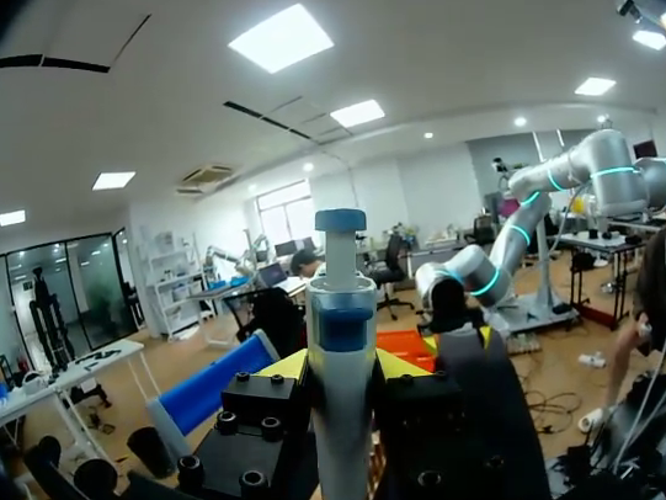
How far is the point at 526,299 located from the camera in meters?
2.126

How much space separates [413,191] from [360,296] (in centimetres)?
544.0

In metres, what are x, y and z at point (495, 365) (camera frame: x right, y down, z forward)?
(0.450, 0.320, 0.574)

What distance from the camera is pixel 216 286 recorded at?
3.534 m

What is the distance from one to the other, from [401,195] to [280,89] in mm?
3645

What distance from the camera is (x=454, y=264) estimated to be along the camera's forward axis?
2.069ft

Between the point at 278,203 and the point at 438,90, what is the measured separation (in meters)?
4.442

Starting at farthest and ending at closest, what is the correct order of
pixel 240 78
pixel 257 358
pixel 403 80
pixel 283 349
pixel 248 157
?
pixel 248 157, pixel 403 80, pixel 240 78, pixel 283 349, pixel 257 358

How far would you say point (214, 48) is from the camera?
4.249 ft

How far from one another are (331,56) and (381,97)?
113.0 cm

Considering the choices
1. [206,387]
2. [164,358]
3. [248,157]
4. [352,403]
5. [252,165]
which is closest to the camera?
[352,403]

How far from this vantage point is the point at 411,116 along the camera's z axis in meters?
3.410

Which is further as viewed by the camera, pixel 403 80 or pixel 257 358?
pixel 403 80

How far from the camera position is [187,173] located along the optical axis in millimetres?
3584

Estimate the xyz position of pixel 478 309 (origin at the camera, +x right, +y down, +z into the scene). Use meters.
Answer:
(0.291, 0.119, 0.458)

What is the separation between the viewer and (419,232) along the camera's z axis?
515.1 cm

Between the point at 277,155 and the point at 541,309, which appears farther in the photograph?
the point at 277,155

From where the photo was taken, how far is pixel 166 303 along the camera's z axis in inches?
152.89

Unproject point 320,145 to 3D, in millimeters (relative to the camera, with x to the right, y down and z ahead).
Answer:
(-206, -1697, 4031)

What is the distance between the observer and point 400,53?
1.814 m

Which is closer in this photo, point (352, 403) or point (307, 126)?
point (352, 403)

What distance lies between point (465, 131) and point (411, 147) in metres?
1.171

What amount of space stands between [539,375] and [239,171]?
5082 mm
